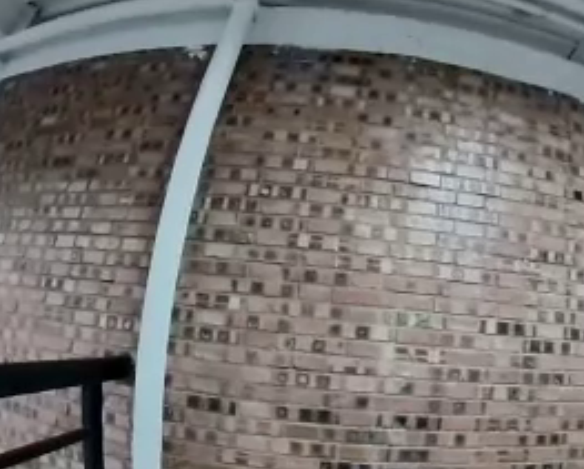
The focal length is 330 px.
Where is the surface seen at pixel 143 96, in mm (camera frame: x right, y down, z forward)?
(-691, -634, 1575)

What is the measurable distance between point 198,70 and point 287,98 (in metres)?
0.468

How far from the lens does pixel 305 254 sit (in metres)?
1.217

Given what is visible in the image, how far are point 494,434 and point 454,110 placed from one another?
4.358 ft

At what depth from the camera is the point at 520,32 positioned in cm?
150.4

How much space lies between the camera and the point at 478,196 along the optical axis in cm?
118.0

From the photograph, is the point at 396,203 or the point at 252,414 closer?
the point at 252,414

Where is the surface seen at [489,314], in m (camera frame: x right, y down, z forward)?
(0.700, 0.271, 1.035)

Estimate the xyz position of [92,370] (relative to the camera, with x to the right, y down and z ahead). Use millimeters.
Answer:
(-662, 393, 1012)

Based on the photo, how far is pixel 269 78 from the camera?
1.485 m

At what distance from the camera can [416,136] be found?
1.298 m

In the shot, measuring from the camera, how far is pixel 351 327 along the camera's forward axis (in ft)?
3.643

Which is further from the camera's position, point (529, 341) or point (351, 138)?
point (351, 138)

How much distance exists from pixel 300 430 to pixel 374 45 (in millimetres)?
1625

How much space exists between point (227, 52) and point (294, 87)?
0.993 ft

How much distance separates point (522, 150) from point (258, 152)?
3.564ft

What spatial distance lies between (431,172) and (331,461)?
3.737 feet

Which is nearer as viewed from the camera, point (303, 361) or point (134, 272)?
point (303, 361)

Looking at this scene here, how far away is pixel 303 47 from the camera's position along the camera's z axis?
1.521 metres

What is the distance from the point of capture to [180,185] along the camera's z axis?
120.6cm

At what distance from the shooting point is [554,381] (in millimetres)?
905
